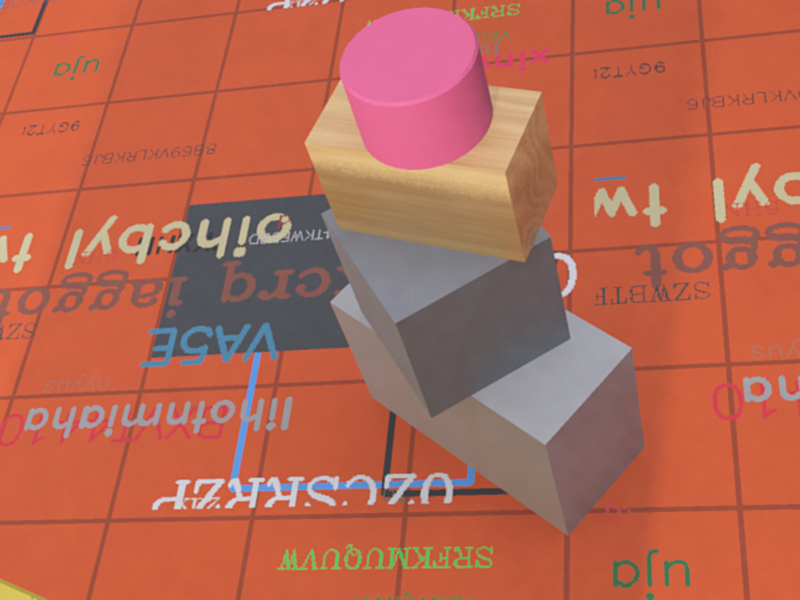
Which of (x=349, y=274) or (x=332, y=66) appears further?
(x=332, y=66)

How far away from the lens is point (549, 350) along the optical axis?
0.34m

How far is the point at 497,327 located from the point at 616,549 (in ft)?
0.28

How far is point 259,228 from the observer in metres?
0.47

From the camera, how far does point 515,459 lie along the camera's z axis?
1.157 ft

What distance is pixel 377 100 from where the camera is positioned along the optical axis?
0.895 ft

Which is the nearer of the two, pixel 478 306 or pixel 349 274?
pixel 478 306

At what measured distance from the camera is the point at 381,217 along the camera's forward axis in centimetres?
31.5

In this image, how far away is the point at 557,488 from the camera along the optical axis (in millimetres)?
346

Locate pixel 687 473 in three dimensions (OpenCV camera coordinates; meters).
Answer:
(0.086, 0.052, 0.372)

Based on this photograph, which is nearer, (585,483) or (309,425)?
(585,483)

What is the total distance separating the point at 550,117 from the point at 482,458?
0.516ft

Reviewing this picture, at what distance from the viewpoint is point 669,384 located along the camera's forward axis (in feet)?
1.28

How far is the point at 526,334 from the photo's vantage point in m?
0.33

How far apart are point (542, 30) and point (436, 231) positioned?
8.64 inches

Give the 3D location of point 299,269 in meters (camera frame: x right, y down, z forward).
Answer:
(-0.037, -0.011, 0.455)

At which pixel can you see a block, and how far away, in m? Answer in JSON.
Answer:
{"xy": [453, 310], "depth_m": 0.312}

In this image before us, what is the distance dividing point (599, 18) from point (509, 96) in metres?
0.22
